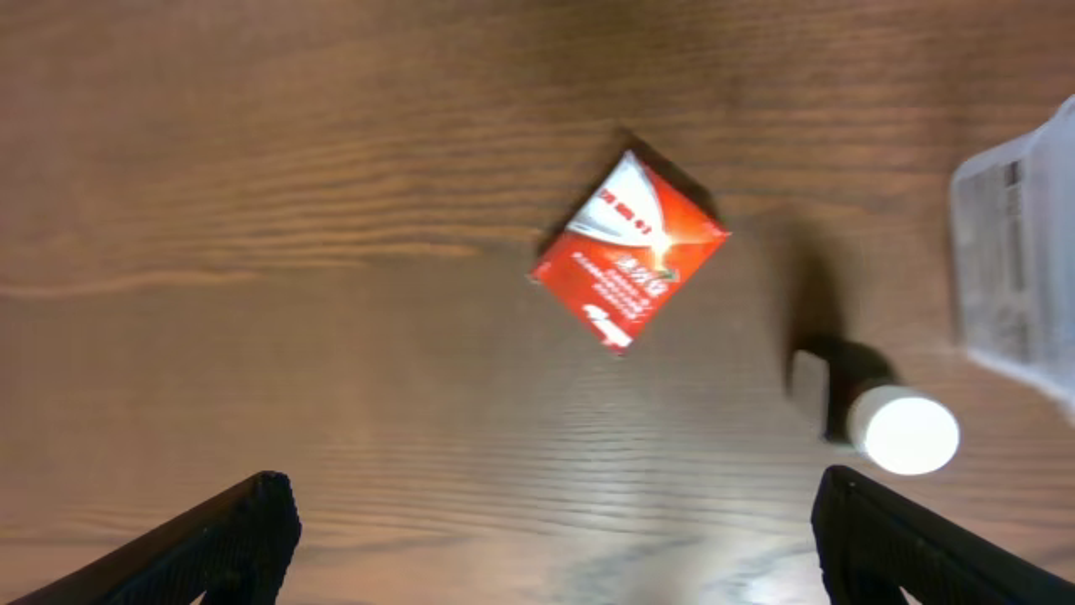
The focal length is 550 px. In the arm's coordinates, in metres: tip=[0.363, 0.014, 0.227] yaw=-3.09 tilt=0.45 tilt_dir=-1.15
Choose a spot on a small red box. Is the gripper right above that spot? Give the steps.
Small red box: pixel (640, 237)
Spot straight below the gripper: (607, 347)
Offset right in the image ≈ 0.018 m
Offset up in the image ≈ 0.062 m
Image right, in the arm's axes = (cos(yaw), sin(yaw)) = (cos(-3.09), sin(-3.09)) = (-0.999, -0.052)
Image up, in the arm's axes = (-sin(yaw), cos(yaw)) = (0.052, -0.999)
Move = offset right × image right + offset up × image up = 0.018 × (-0.999, -0.052) + 0.062 × (0.052, -0.999) = (-0.015, -0.063) m
Goal = tip + move = (0.363, 0.014) + (-0.015, -0.063) = (0.348, -0.049) m
Distance to move = √((-0.015)² + (-0.063)²) = 0.065 m
Lined up (within 0.02 m)? 0.065 ≥ 0.02, so no
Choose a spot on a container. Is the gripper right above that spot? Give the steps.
Container: pixel (1013, 184)
Spot straight below the gripper: (607, 347)
Offset right in the image ≈ 0.176 m
Offset up in the image ≈ 0.083 m
Image right, in the arm's axes = (cos(yaw), sin(yaw)) = (cos(-3.09), sin(-3.09)) = (-0.999, -0.052)
Image up, in the arm's axes = (-sin(yaw), cos(yaw)) = (0.052, -0.999)
Move = offset right × image right + offset up × image up = 0.176 × (-0.999, -0.052) + 0.083 × (0.052, -0.999) = (-0.172, -0.092) m
Goal = tip + move = (0.363, 0.014) + (-0.172, -0.092) = (0.191, -0.078) m
Distance to move = √((-0.172)² + (-0.092)²) = 0.195 m
Lined up (within 0.02 m)? 0.195 ≥ 0.02, so no
